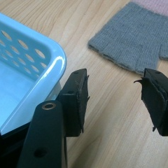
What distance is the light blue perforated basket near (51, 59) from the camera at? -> Around 9.2 cm.
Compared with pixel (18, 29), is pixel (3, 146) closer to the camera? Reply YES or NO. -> YES.
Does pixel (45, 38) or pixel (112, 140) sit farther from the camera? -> Pixel (112, 140).
